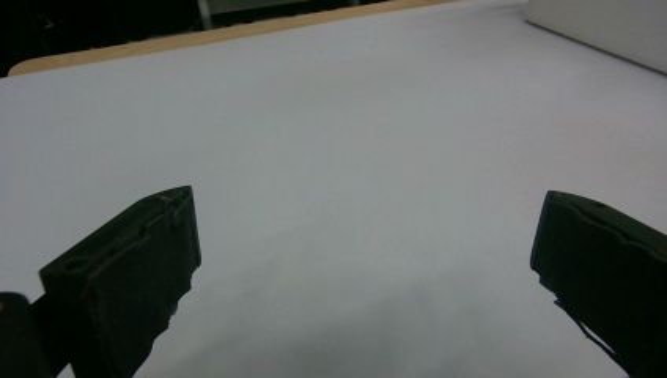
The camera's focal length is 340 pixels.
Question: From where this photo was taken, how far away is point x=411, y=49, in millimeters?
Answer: Close to 366 mm.

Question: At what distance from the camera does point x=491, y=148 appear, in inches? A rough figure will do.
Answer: 10 in, roughly.

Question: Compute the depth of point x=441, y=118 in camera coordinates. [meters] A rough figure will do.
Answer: Roughly 0.27 m from the viewpoint.

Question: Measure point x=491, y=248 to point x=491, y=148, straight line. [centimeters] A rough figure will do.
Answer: approx 9 cm

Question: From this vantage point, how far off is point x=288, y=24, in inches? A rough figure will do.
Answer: Roughly 18 in from the viewpoint.

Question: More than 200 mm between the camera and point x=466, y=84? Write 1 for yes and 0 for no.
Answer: 1

